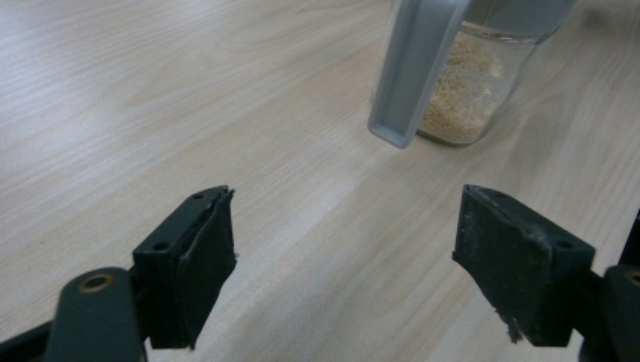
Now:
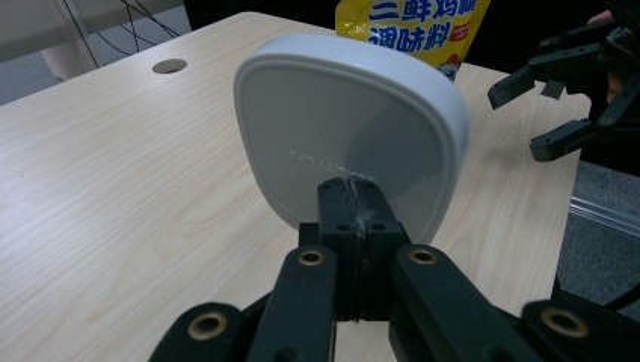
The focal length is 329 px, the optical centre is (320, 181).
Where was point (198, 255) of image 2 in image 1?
[249, 69]
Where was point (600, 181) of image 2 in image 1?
out of view
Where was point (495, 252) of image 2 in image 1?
[592, 116]
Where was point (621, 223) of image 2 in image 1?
out of view
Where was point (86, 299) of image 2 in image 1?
[125, 87]
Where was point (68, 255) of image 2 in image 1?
[106, 50]
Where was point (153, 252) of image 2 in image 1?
[199, 60]
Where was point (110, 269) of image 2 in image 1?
[152, 67]
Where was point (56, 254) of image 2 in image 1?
[94, 47]
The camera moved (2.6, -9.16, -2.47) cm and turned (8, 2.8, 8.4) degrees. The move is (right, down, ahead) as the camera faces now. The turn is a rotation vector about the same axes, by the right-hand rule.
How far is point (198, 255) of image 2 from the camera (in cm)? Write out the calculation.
Match in image 1: (249, 69)
Lens distortion: small
Without the rotation = (249, 69) rotated by (-8, -2.8, -8.4) degrees = (223, 129)
Parallax in y = 129 − 255 = -126 px
Pixels from centre = 129 − 181 = -52 px
Depth = (focal length × move down − pixels from centre × move ahead) / parallax = (329 × (-9.16) − (-52) × (-2.47)) / (-126) = (-3013.64 − 128.44) / (-126) = -3142.08 / (-126) = 24.9 cm
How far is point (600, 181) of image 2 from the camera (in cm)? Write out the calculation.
Match in image 1: out of view, so can't triangulate
Depth ≈ 128.8 cm
